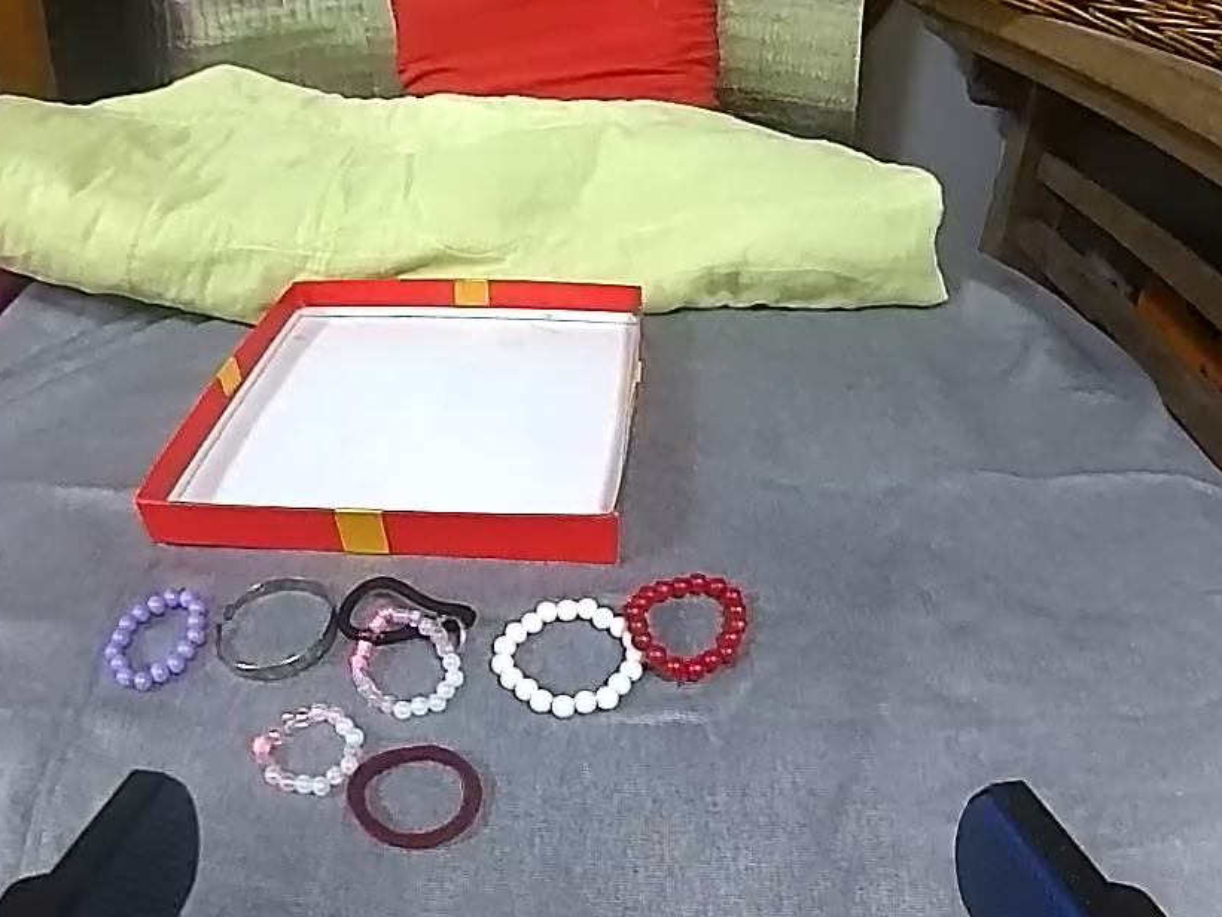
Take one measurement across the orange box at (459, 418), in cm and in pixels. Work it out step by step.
True size ~ 27.5 cm
Endpoints: (193, 408), (629, 425)
Size in the image = sqrt((629 - 193)**2 + (425 - 408)**2) = 436 px
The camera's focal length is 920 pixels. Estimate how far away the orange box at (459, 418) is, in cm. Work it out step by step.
Distance = focal length * true size / size in the image = 920 * 27.5 / 436 = 58.0 cm
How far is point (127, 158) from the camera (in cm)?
67.9
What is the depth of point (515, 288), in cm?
64.8
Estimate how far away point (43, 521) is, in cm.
49.3
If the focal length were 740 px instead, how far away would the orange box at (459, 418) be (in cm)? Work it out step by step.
Distance = focal length * true size / size in the image = 740 * 27.5 / 436 = 46.7 cm
